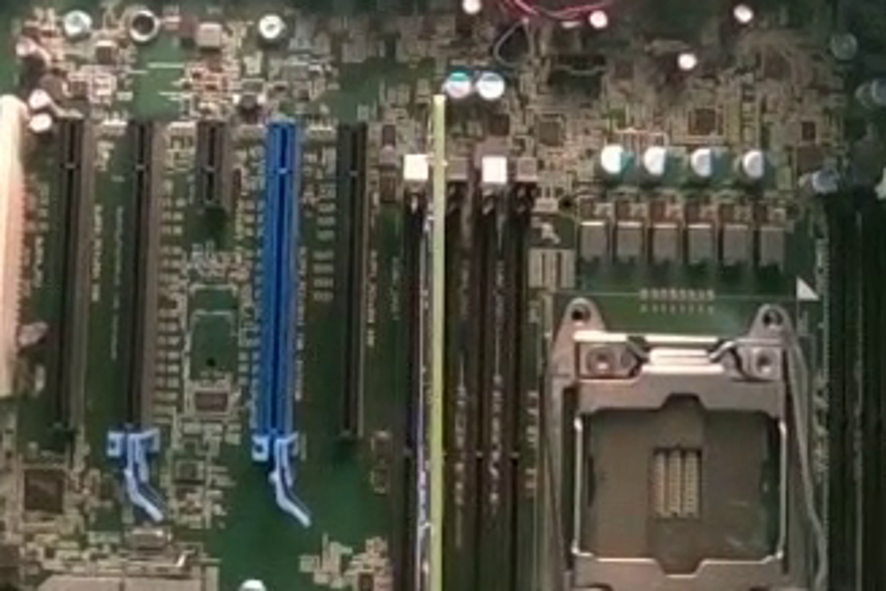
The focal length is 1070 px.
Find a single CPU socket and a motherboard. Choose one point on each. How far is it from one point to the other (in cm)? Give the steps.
Single CPU socket: at (667, 478), depth ≈ 30.7 cm
Motherboard: at (196, 71), depth ≈ 31.9 cm
Difference across the image ≈ 18.2 cm
Depth difference = 31.9 - 30.7 = 1.2 cm
Distance = √(difference across the image² + depth difference²) = √(18.2² + 1.2²) = 18.2 cm
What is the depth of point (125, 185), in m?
0.316
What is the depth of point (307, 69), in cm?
31.9
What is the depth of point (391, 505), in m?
0.309
